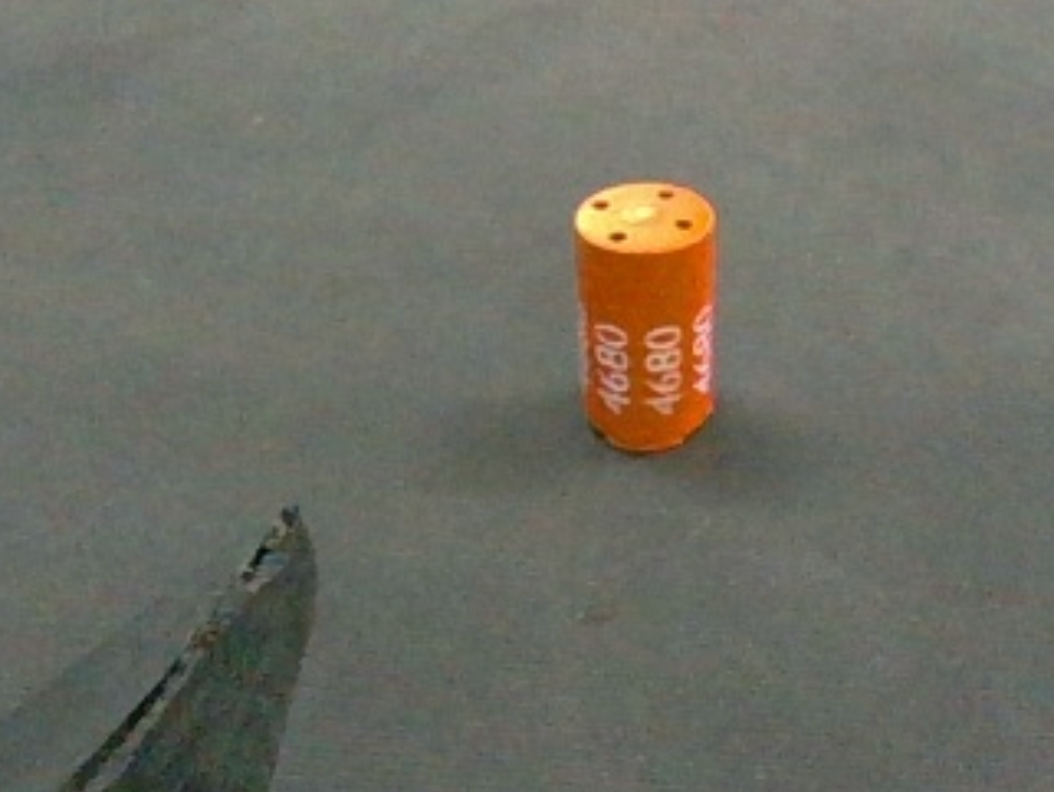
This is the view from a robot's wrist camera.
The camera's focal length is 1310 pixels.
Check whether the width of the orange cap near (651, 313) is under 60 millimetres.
Yes

